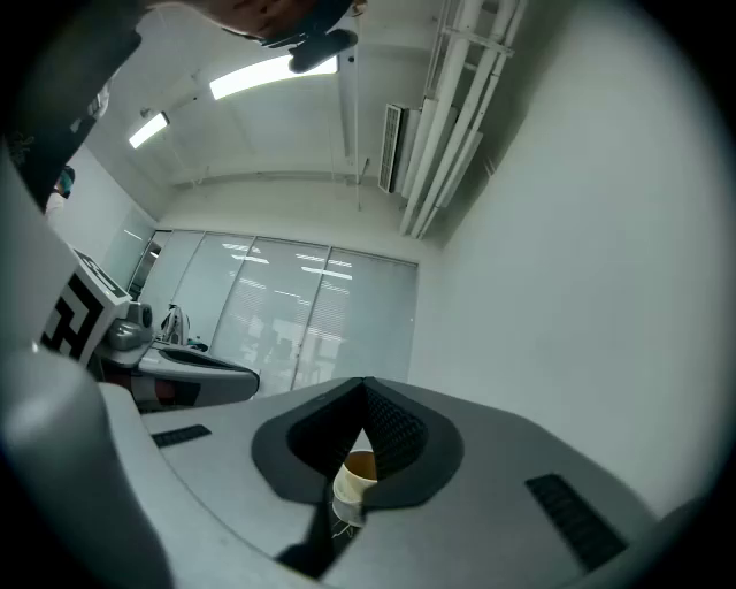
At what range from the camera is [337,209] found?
2235 millimetres

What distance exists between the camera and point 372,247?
2.047 metres

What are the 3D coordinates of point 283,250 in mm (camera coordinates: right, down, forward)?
(-1047, -517, 2017)

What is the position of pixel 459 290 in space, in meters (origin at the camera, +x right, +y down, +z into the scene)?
(0.833, -0.009, 1.455)

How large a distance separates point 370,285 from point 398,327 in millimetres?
540

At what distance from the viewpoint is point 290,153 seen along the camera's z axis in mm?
1927

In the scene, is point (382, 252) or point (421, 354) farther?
point (382, 252)

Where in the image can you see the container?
(358,479)

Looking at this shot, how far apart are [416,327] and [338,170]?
2.248m

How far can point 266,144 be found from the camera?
5.932 feet

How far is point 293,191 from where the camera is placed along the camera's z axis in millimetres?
2350

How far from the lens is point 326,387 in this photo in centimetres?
9.2

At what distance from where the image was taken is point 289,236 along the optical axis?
2.058m

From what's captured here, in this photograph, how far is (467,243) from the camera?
1.449 meters

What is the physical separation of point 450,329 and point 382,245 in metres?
1.226

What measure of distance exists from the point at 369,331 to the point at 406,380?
0.608 metres

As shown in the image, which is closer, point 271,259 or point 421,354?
point 421,354

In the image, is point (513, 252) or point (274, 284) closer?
point (513, 252)
